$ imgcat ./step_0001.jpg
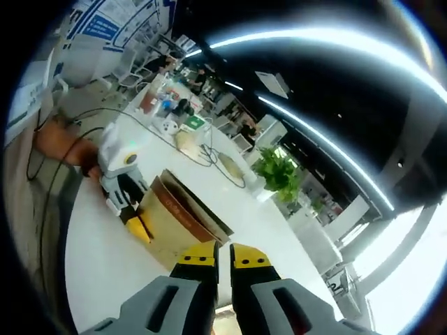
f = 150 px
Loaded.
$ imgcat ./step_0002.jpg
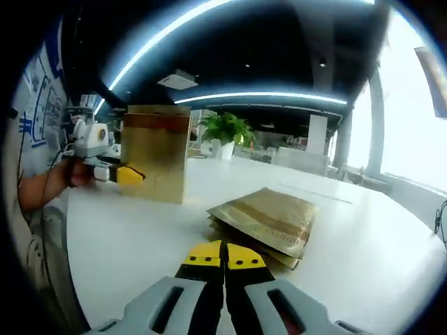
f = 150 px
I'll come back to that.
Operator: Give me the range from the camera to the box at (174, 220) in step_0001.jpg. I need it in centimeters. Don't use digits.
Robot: Eighteen centimetres.
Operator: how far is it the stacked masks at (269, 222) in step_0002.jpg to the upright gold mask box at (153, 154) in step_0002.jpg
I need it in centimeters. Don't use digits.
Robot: Twenty centimetres.
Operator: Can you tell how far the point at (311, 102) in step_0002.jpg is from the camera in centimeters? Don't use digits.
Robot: Three hundred eighty-seven centimetres.
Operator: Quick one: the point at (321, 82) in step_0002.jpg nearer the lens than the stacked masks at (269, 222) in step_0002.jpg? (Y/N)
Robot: N.
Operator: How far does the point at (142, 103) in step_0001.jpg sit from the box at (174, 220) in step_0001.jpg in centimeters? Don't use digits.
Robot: Sixty-seven centimetres.
